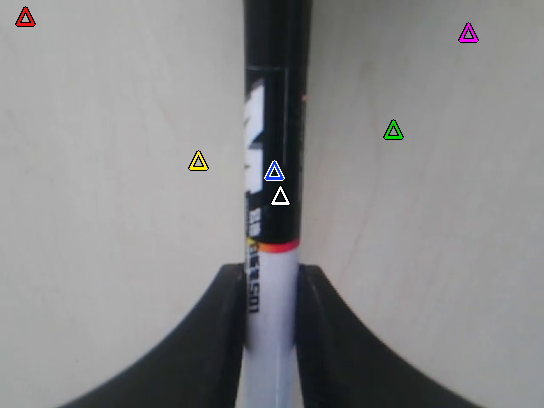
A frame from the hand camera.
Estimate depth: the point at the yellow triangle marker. Approx. 14.4 centimetres.
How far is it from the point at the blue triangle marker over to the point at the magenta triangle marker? Approx. 6.0 centimetres.
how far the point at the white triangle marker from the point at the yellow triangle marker Approx. 6.1 centimetres.
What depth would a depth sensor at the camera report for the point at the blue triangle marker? Approx. 8.8 centimetres.
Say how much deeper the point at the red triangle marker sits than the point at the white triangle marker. Approx. 4.5 centimetres.
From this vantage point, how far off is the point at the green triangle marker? Approx. 12.0 centimetres.
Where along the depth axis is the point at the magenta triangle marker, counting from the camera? Approx. 10.2 centimetres.
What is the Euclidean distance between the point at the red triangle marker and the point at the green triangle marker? Approx. 12.1 centimetres.
